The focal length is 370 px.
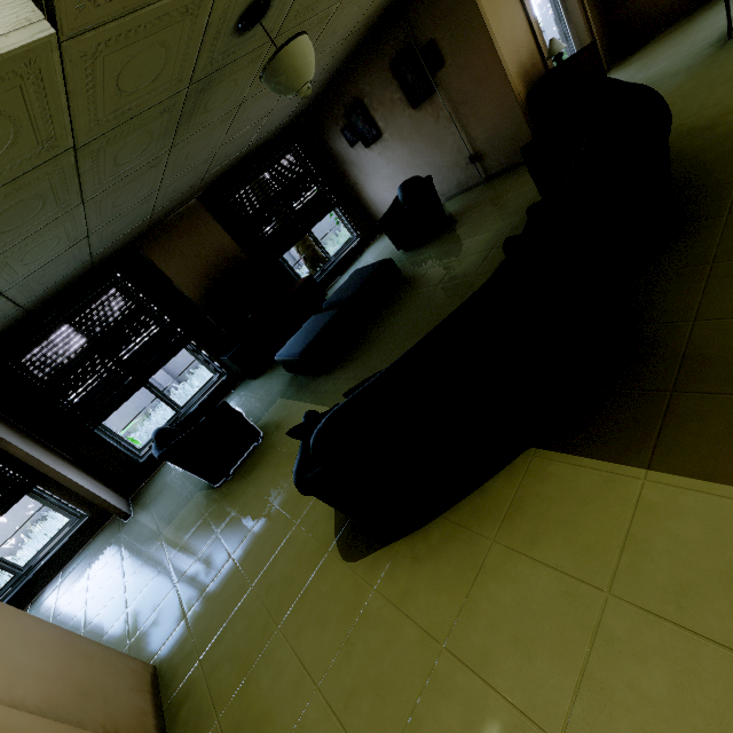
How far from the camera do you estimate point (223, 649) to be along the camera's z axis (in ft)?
7.68

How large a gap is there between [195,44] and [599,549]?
3.65 metres

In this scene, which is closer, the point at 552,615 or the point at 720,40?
the point at 552,615

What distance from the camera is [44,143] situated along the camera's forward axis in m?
2.15

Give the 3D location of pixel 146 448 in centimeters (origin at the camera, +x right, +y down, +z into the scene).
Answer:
(-363, 135, 604)

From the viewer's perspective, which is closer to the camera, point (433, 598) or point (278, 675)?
point (433, 598)

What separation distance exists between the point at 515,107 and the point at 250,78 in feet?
12.4

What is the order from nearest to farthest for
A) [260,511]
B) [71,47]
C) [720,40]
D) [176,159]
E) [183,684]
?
[71,47] < [183,684] < [260,511] < [176,159] < [720,40]

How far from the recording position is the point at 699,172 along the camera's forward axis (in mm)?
2859

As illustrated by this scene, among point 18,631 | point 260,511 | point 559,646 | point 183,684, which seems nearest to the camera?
point 559,646

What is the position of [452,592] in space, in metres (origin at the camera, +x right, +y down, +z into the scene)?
(0.41, 1.06, 1.72)

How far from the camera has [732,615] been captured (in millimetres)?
1145

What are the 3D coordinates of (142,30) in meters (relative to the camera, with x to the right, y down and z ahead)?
(-1.19, -1.78, 1.95)

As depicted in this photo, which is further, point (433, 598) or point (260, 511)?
point (260, 511)

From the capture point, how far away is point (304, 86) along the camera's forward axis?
2795 mm

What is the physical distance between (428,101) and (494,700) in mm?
7131

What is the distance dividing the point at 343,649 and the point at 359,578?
336 millimetres

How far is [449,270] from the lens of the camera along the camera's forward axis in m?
4.52

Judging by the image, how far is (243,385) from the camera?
657 cm

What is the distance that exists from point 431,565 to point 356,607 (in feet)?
1.58

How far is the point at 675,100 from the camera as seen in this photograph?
4055 mm

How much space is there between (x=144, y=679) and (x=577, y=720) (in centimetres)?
264

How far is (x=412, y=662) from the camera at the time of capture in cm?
161
